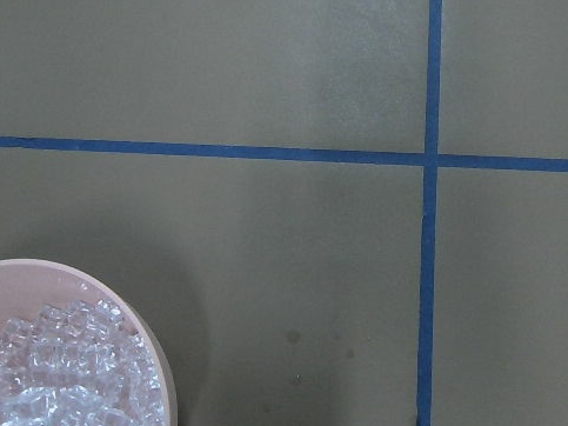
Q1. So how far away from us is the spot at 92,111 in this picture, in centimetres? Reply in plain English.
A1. The depth of the spot at 92,111 is 46.8 centimetres.

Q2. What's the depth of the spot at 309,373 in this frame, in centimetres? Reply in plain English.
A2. In camera coordinates, the spot at 309,373 has a depth of 39.7 centimetres.

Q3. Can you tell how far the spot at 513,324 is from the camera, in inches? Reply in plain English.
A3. The spot at 513,324 has a depth from the camera of 15.2 inches.

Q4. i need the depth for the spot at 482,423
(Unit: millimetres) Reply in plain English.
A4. Measured from the camera, the spot at 482,423 is 375 millimetres away.

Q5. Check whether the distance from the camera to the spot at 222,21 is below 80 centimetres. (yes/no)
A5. Yes.

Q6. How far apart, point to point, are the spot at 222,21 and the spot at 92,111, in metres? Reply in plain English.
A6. The spot at 222,21 and the spot at 92,111 sit about 0.136 metres from each other.

